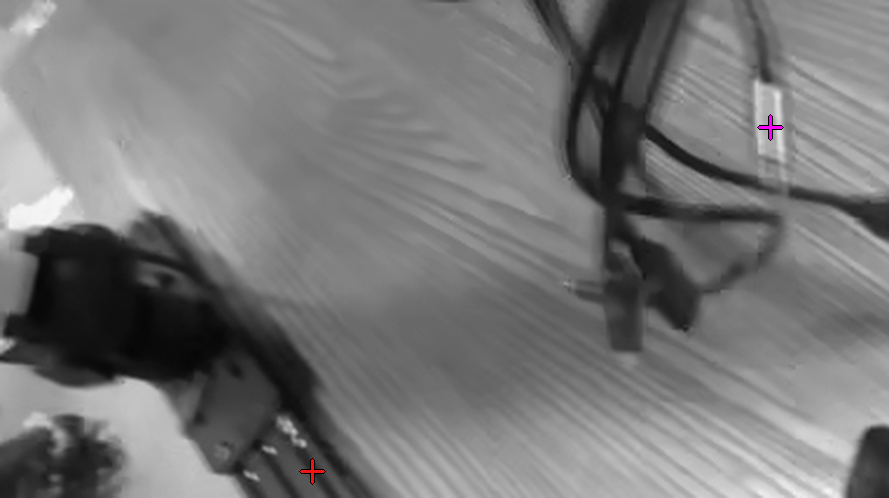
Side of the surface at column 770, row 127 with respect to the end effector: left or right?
Right
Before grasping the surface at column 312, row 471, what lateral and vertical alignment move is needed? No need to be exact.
111 mm to the left, 285 mm down
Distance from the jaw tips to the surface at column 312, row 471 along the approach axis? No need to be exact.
~280 mm
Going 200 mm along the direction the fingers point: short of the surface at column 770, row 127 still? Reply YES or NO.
YES
